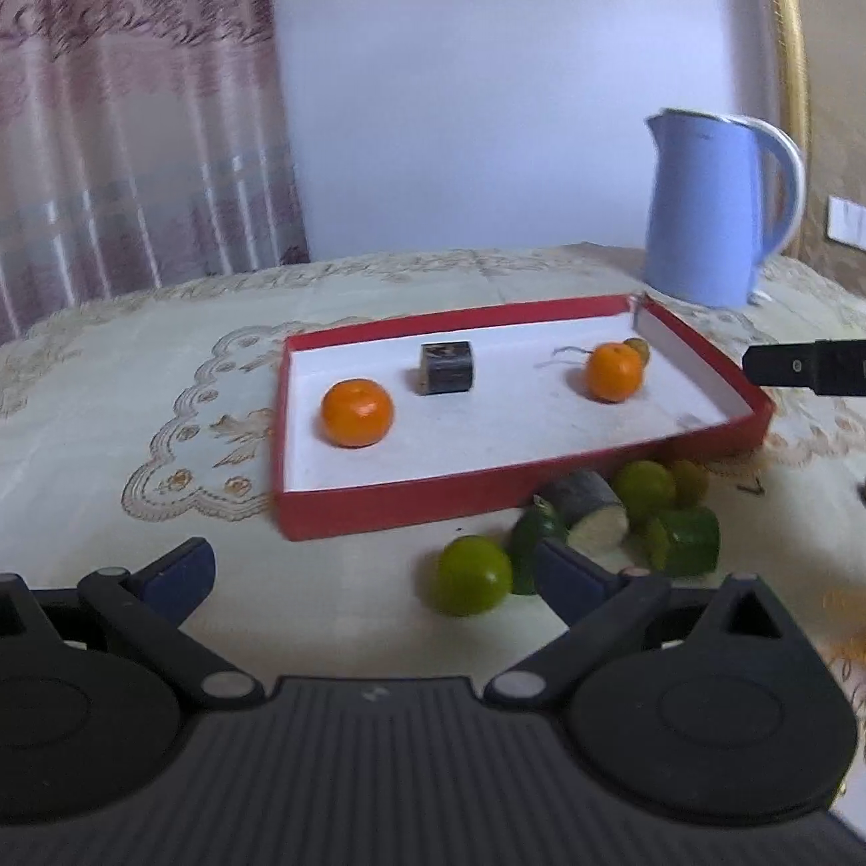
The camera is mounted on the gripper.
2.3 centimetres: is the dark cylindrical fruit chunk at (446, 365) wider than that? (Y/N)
Y

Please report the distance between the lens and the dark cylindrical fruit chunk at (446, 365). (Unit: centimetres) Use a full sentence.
From the lens, the dark cylindrical fruit chunk at (446, 365) is about 32.4 centimetres away.

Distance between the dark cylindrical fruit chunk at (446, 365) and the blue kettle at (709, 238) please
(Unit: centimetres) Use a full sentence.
In the real scene, the dark cylindrical fruit chunk at (446, 365) and the blue kettle at (709, 238) are separated by 38.0 centimetres, point to point.

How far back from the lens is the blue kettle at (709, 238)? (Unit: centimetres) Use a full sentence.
The blue kettle at (709, 238) sits 43.3 centimetres from the camera.

